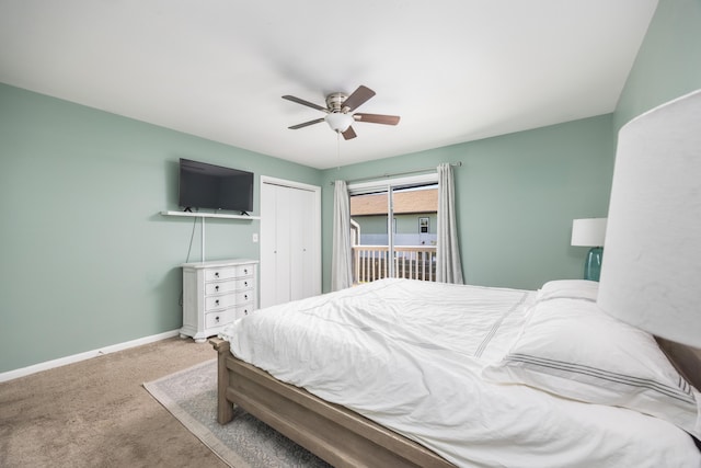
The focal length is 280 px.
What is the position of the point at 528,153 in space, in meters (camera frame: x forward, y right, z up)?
(3.44, 2.16, 0.97)

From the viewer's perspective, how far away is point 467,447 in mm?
986

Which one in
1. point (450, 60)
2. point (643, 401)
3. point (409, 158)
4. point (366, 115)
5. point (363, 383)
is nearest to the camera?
point (643, 401)

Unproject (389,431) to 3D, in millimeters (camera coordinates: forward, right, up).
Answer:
(1168, 160, -812)

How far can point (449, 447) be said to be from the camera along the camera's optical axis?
3.32 feet

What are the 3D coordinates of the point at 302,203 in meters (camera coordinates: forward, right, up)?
(5.13, -0.86, 0.55)

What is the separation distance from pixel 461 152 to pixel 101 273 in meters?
4.47

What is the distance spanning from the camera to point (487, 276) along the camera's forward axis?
3686 millimetres

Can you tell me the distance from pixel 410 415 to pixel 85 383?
2757 mm

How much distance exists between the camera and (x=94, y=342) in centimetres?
286

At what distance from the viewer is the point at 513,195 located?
3.53 meters

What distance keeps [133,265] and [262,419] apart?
2.48 meters

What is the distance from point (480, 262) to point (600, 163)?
1644 mm

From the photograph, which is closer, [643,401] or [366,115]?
[643,401]

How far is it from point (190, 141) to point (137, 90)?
1095 mm

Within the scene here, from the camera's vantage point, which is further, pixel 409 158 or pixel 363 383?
pixel 409 158

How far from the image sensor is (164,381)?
7.75 ft

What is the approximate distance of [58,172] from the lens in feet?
8.72

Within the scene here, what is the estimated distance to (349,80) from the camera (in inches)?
91.7

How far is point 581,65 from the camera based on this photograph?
85.3 inches

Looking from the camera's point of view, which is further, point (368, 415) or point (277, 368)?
point (277, 368)

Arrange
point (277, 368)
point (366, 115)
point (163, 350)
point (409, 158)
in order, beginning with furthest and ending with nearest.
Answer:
1. point (409, 158)
2. point (163, 350)
3. point (366, 115)
4. point (277, 368)

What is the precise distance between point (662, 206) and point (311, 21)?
1964mm
